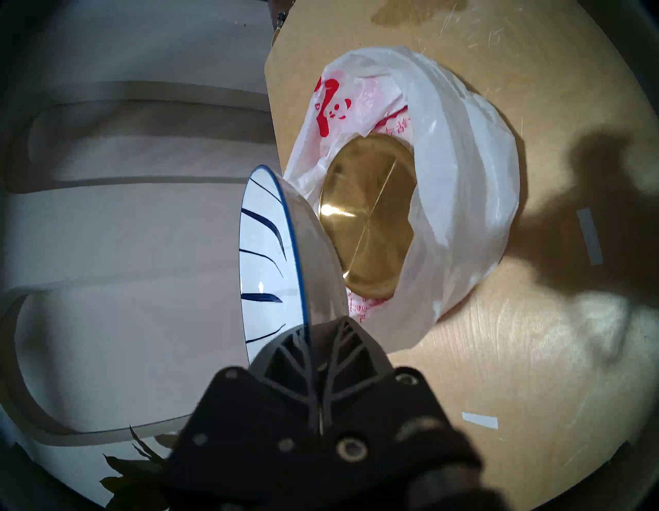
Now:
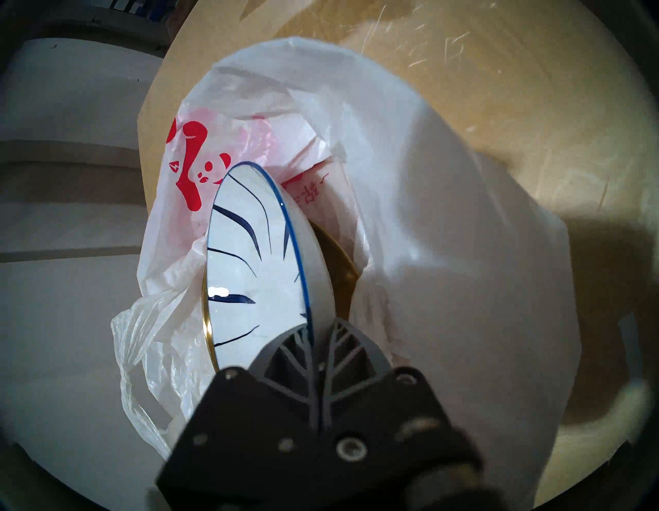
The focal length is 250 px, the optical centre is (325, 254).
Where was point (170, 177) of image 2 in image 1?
[313, 113]
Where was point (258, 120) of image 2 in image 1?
[370, 79]
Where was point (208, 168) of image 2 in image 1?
[336, 108]
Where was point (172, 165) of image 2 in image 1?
[316, 106]
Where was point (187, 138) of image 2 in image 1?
[326, 89]
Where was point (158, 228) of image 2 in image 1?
[301, 147]
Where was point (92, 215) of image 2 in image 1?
[213, 149]
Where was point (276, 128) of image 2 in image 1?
[380, 84]
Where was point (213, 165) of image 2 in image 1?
[339, 106]
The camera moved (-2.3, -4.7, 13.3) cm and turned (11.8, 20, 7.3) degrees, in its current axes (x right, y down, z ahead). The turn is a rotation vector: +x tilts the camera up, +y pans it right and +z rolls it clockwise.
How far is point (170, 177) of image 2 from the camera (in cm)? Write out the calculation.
Same point in image 1: (313, 113)
Lens distortion: too large to triangulate
Depth ≈ 19.7 cm
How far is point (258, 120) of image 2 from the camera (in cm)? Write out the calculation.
Same point in image 1: (370, 79)
Lens distortion: too large to triangulate
Depth ≈ 18.3 cm
